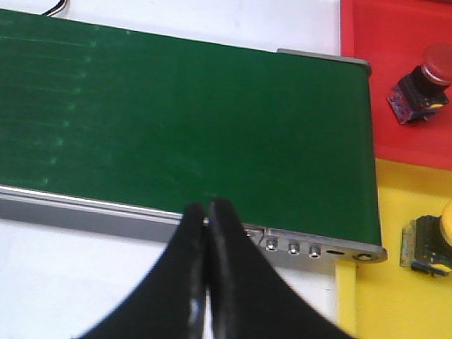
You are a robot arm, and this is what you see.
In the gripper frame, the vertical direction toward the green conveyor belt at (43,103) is down.
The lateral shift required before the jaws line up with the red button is 192mm to the right.
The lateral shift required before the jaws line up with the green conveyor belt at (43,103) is 122mm to the left.
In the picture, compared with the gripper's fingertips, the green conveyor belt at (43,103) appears higher.
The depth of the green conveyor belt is 315mm.
